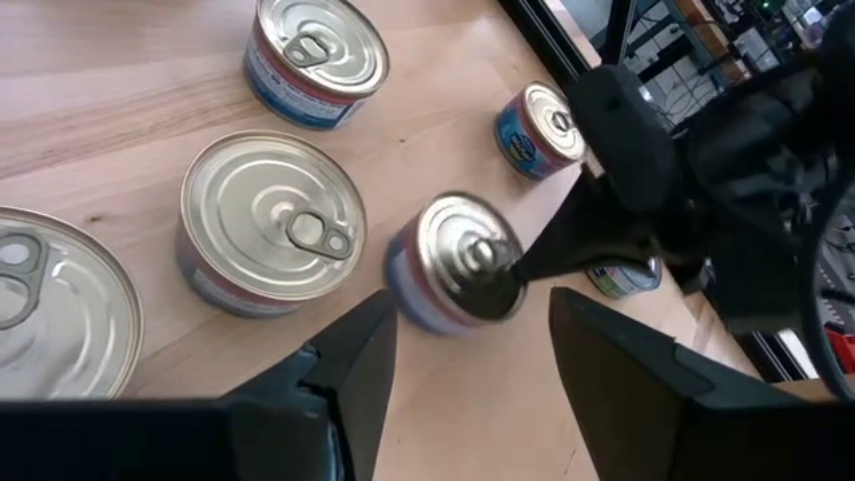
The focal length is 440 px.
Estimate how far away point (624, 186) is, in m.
0.182
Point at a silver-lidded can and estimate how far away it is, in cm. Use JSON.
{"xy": [456, 249], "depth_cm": 26.3}
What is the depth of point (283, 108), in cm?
27.0
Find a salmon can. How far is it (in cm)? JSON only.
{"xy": [271, 235], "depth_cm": 19.8}
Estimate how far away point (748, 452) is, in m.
0.047
